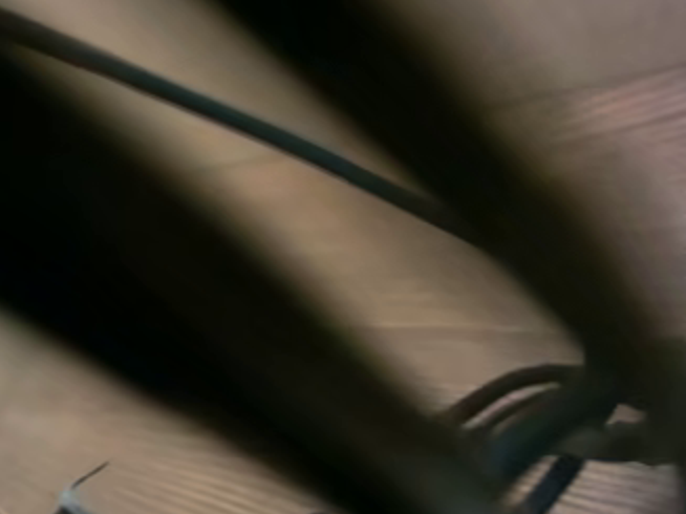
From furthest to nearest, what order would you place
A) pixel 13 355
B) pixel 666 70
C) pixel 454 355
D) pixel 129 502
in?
1. pixel 13 355
2. pixel 129 502
3. pixel 666 70
4. pixel 454 355

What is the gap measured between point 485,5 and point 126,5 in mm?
260

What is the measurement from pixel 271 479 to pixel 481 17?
11.81 inches

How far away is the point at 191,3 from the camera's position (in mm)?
481

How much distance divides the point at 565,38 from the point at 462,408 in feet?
0.73

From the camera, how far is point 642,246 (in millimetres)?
355

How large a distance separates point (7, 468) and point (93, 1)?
0.43 m

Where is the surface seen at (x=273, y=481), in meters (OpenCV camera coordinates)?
(-0.042, 0.134, 0.400)

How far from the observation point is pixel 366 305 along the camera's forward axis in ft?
1.44

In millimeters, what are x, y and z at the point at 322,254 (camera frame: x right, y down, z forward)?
(-17, -1, 495)

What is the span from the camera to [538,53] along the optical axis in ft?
1.45

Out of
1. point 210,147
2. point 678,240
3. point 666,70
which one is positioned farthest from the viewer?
point 210,147

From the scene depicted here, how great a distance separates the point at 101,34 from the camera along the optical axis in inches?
21.27

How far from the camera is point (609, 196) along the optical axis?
0.38 m

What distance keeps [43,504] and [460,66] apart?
463mm

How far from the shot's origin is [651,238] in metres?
0.35

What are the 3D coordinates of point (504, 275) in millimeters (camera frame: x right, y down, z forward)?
(84, 11, 391)

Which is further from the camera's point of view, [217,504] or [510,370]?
[217,504]

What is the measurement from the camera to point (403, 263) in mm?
441

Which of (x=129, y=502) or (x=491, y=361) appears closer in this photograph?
(x=491, y=361)

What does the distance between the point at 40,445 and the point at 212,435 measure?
23.0cm

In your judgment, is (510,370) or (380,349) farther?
(380,349)

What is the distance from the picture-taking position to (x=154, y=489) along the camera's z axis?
0.46 m
